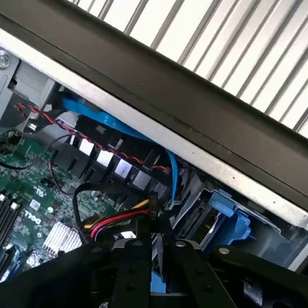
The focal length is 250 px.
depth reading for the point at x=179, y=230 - 19 cm
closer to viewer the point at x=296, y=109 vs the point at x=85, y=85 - the point at x=85, y=85
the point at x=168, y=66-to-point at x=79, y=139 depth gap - 8 cm
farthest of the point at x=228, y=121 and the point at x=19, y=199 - the point at x=19, y=199
